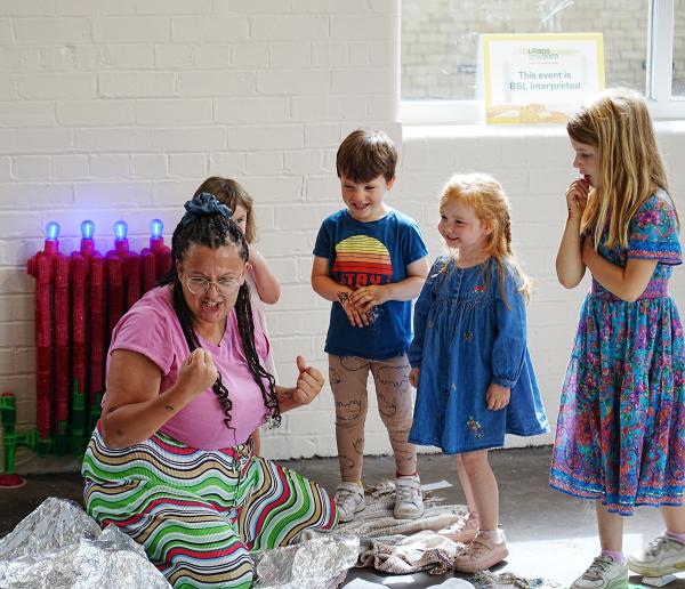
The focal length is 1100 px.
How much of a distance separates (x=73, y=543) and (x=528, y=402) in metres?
1.26

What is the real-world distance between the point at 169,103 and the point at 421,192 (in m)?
0.93

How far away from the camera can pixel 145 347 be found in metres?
2.67

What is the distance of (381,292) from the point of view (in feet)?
10.8

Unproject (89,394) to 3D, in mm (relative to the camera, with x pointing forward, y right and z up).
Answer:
(3746, -858, -339)

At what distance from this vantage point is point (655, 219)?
2.78 meters

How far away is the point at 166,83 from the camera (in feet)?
12.2

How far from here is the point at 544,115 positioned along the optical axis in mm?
4188

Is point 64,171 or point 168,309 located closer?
point 168,309

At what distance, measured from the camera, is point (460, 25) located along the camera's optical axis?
13.6 feet

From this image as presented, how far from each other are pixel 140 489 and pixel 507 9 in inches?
94.9

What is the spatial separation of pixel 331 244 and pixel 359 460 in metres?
0.71

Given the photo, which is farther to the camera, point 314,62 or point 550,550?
point 314,62

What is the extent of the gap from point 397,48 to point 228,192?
3.01 feet

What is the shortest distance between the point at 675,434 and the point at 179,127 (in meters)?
1.91

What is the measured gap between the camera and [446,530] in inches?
131

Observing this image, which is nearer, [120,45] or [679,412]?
[679,412]

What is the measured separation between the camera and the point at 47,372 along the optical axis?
145 inches

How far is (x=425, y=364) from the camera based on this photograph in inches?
121

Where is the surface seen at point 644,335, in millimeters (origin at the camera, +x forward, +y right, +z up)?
(2809, 769, -103)

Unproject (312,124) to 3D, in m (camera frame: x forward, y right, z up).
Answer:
(3.81, -0.10, 0.58)
